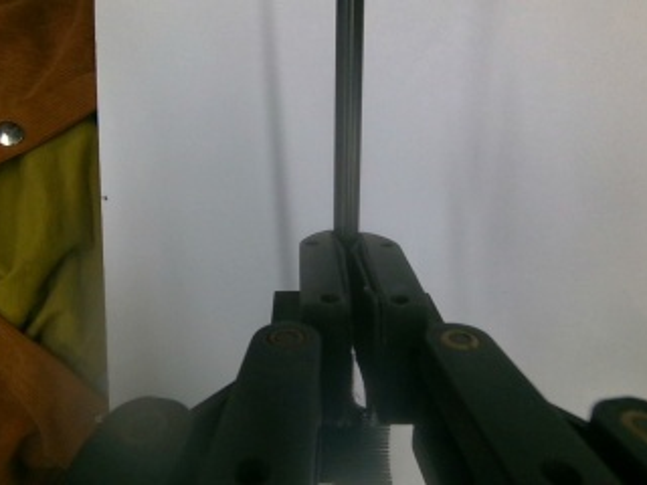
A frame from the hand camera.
In this image, the depth of the spot at pixel (366, 148) is roughly 0.195 meters.
In this image, the depth of the spot at pixel (170, 340) is roughly 0.199 meters.
In this image, the depth of the spot at pixel (371, 178) is roughly 0.195 meters.
In this image, the depth of the spot at pixel (453, 106) is roughly 0.194 meters.
In this image, the depth of the spot at pixel (273, 142) is roughly 0.195 meters.
In this image, the depth of the spot at pixel (21, 294) is roughly 0.236 meters.
